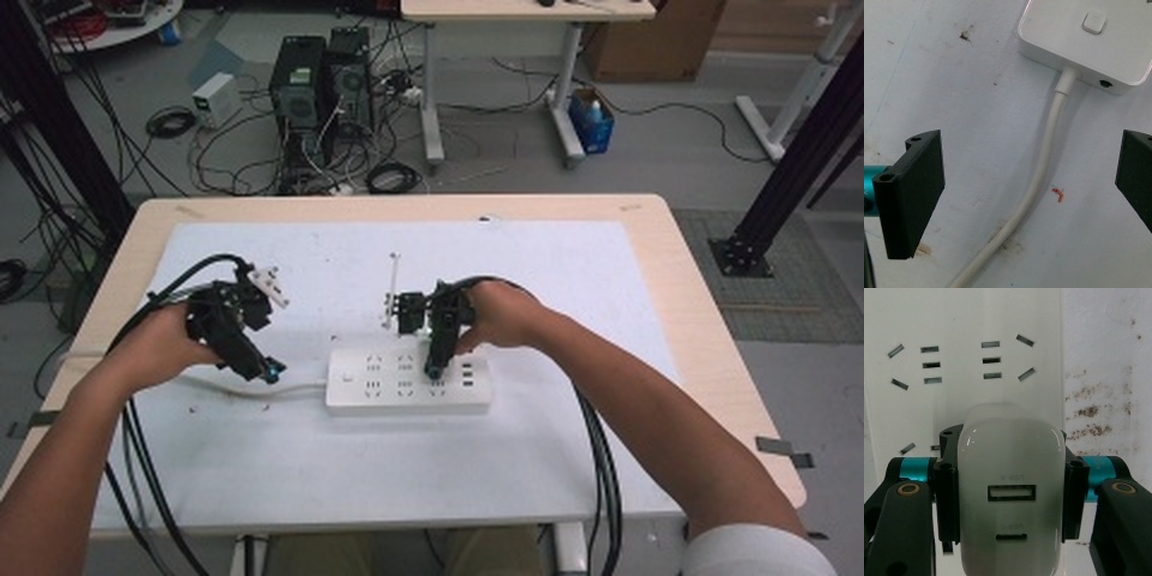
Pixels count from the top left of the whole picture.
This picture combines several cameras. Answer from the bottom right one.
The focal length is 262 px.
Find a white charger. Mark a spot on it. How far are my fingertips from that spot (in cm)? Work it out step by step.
Where the fingertips would meet: pixel (993, 446), depth: about 11.2 cm
White charger: pixel (1012, 498), depth: about 7.7 cm
Forward = object depth - fingertip depth = 7.7 - 11.2 = -3.5 cm
Right of the fingertips: about 0.3 cm
Down from the fingertips: about 1.3 cm
Distance = sqrt(forward^2 + right^2 + down^2) = sqrt((-3.5)^2 + 0.3^2 + 1.3^2) = 3.7 cm
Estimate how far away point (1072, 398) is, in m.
0.139
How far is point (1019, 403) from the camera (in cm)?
11.1
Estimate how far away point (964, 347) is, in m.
0.108
